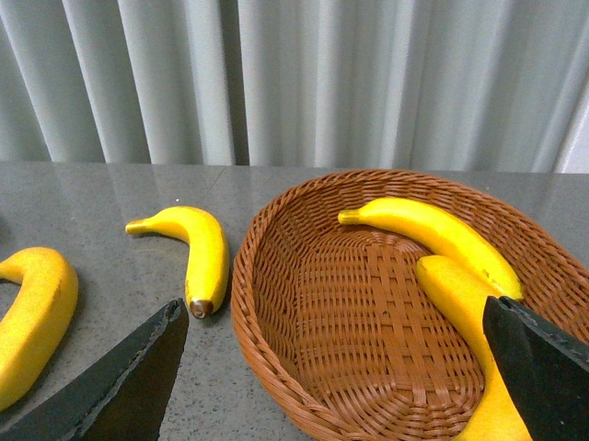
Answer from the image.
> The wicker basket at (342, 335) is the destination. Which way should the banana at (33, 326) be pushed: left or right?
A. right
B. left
A
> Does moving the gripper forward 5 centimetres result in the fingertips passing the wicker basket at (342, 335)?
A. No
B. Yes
A
